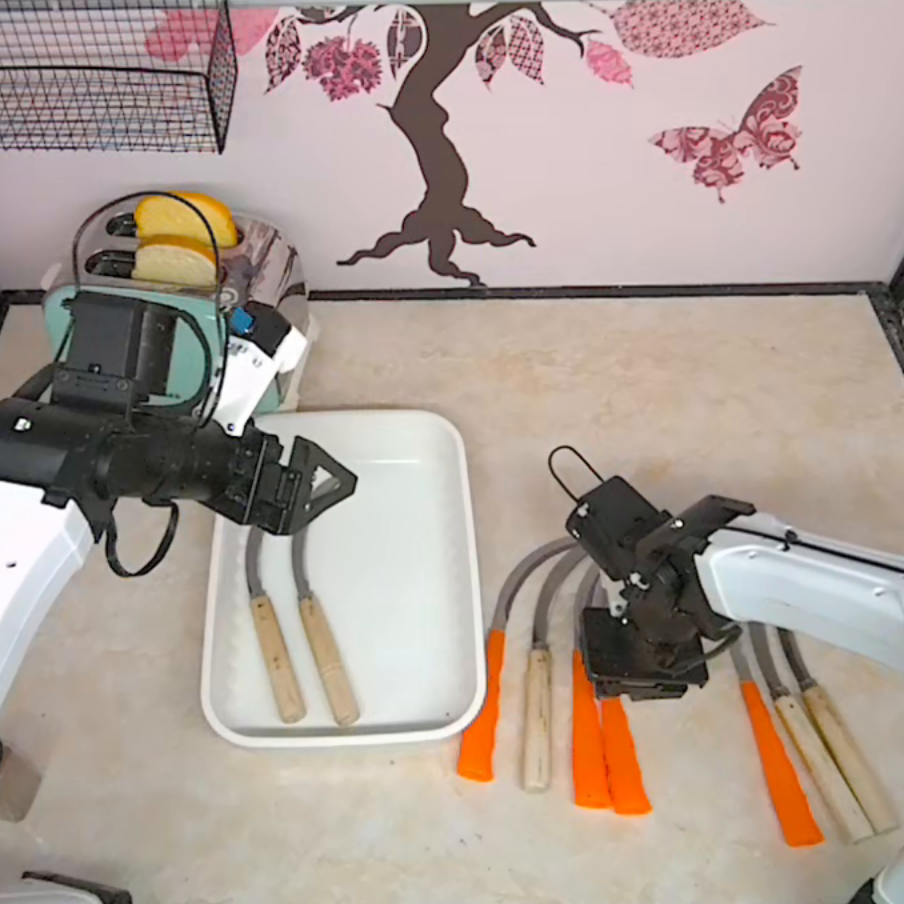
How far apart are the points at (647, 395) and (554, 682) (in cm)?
38.7
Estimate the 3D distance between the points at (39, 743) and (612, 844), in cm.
51.9
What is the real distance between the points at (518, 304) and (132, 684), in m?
0.642
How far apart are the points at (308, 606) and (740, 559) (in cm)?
44.9
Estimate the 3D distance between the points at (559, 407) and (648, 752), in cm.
40.2
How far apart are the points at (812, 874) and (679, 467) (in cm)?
41.5
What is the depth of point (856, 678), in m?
0.910
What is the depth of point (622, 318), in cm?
121.7
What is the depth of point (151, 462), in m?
0.611
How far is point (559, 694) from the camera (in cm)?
90.4
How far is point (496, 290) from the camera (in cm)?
126.0
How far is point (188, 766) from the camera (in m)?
0.884
